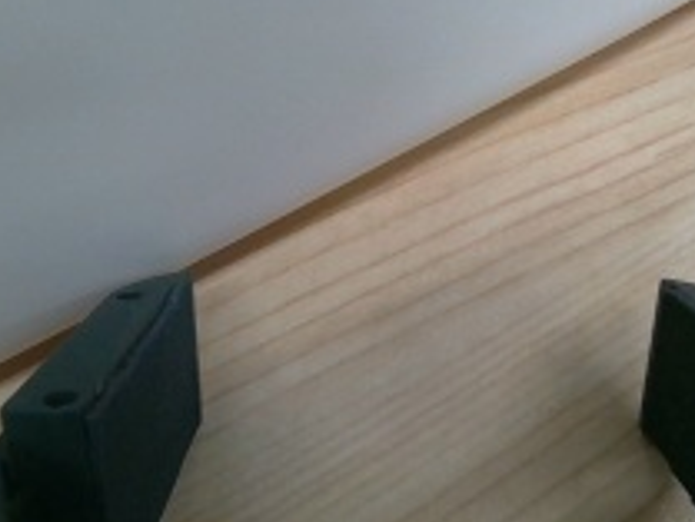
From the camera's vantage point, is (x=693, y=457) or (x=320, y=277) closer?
(x=693, y=457)

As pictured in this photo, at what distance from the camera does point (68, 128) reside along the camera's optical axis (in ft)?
0.25

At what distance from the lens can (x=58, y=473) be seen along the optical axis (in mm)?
63

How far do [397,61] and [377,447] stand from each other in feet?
0.18

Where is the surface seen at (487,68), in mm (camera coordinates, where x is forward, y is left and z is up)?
(114, -22, 30)

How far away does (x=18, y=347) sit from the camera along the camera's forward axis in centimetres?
9.9

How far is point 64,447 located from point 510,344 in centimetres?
6.9

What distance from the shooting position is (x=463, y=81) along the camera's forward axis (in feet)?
0.37

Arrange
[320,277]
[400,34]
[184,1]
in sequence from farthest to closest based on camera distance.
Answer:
[320,277]
[400,34]
[184,1]

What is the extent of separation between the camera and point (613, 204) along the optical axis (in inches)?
4.91

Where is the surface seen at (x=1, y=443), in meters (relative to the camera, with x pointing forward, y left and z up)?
(0.068, 0.033, -0.017)

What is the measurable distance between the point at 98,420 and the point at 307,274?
0.06 meters

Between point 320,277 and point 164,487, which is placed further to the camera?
point 320,277

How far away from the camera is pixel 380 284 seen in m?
0.12

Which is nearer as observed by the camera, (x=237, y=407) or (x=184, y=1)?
(x=184, y=1)

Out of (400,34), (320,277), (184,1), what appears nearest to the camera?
(184,1)

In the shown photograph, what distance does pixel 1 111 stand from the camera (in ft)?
0.23

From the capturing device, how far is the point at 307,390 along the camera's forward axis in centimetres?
10.7

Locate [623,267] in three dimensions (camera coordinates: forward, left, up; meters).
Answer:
(0.118, -0.045, -0.001)

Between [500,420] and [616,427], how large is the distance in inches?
0.67

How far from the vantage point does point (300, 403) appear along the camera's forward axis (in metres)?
0.10

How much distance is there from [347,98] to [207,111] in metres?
0.02
